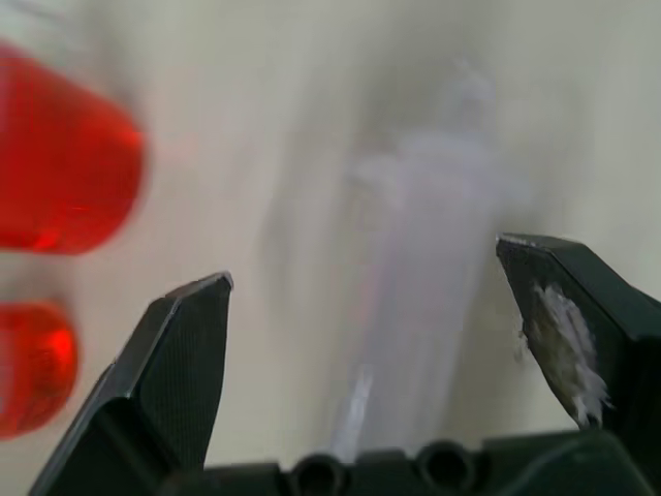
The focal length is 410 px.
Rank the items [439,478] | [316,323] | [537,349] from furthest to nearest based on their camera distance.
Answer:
[316,323]
[537,349]
[439,478]

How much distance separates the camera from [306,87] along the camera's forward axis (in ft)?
0.517

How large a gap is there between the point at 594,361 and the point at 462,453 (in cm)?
2.8

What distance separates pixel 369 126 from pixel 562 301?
0.316 ft

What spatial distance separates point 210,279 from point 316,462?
0.165ft

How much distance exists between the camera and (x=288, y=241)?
15.1cm

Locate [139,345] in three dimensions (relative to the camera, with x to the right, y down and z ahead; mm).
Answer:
(-31, 16, 67)

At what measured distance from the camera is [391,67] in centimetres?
14.9

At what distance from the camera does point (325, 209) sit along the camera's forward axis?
0.148 meters

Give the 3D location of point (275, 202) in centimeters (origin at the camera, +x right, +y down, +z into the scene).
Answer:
(-1.9, -1.7, 15.5)

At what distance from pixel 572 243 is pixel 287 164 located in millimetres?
104

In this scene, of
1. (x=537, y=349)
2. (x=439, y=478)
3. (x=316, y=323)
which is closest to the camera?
(x=439, y=478)

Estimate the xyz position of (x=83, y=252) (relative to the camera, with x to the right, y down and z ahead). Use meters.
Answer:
(-0.110, 0.003, 0.184)

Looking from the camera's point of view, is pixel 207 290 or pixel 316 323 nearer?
pixel 207 290

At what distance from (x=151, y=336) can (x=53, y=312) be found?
0.147m

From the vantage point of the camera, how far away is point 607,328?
0.200 feet

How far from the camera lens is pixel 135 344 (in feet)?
0.221

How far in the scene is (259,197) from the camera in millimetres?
157

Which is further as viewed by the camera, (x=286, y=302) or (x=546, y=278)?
(x=286, y=302)

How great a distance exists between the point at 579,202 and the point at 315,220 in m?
0.085

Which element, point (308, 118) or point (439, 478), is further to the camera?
point (308, 118)

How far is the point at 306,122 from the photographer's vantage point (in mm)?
155

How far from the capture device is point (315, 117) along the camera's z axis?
6.08 inches
